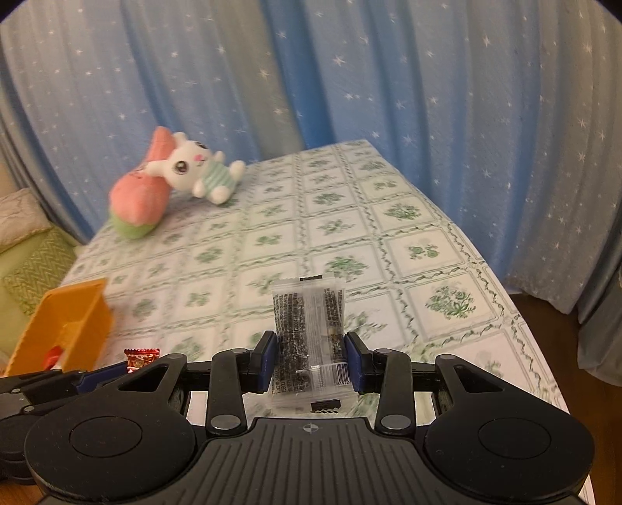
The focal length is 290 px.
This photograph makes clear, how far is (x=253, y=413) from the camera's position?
0.238 m

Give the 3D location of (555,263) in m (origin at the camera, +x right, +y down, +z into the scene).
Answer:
(0.990, -0.021, 0.863)

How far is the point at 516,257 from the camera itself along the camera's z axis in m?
0.955

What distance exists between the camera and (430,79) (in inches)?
22.85

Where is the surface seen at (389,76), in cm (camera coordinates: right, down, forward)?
(20.5, -49.8, 61.3)

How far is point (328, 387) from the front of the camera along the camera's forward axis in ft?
0.409

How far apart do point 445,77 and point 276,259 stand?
2.070 ft

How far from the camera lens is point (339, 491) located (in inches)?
1.53

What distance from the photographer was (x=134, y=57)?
626mm

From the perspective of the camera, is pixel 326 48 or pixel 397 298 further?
pixel 326 48

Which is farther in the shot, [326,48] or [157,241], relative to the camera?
[326,48]

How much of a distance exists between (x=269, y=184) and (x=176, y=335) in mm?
374

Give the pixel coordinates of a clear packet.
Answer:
(309, 342)

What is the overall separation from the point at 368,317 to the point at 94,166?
122.7 centimetres

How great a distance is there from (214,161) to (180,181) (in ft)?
0.284

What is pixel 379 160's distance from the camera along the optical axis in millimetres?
557

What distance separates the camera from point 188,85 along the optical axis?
26.12 inches

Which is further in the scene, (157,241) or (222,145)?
(222,145)
